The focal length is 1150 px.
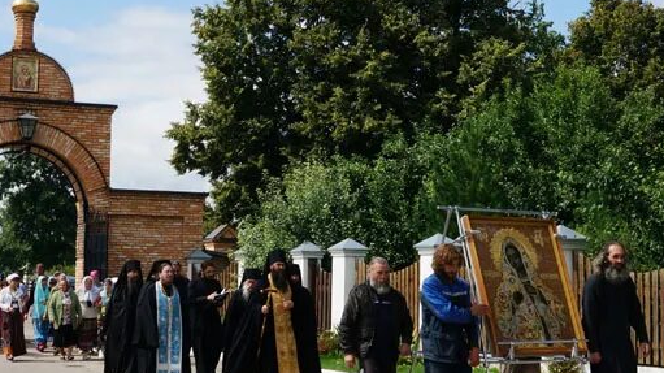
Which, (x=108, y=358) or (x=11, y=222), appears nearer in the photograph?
(x=108, y=358)

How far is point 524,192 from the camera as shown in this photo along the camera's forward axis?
25848 millimetres

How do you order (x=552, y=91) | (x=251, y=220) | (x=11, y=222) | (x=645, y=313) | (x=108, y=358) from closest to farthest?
(x=645, y=313), (x=108, y=358), (x=552, y=91), (x=251, y=220), (x=11, y=222)

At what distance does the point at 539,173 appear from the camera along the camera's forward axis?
25.5 m

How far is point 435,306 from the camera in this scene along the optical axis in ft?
32.6

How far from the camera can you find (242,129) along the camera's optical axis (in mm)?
34474

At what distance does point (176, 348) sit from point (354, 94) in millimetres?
18832

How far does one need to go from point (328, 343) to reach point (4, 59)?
1303 cm

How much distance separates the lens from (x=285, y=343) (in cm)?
1483

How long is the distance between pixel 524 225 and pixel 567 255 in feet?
14.1

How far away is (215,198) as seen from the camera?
1396 inches

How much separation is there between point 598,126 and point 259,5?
12528mm

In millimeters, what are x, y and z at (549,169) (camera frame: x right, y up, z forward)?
(4858, 380, 25868)

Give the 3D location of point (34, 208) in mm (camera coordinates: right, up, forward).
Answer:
(-16583, -1229, 63858)

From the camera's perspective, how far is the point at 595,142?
968 inches

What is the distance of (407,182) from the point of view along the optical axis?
28960 mm

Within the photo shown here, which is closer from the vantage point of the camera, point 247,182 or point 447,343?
point 447,343

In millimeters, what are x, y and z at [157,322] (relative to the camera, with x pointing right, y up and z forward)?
(-2275, -1781, 15011)

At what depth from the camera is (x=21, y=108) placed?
29.5m

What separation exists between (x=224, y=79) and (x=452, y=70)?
672 cm

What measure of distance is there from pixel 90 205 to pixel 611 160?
1626cm

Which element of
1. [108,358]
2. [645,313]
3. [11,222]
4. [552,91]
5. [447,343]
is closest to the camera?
[447,343]

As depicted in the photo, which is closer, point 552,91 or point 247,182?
point 552,91
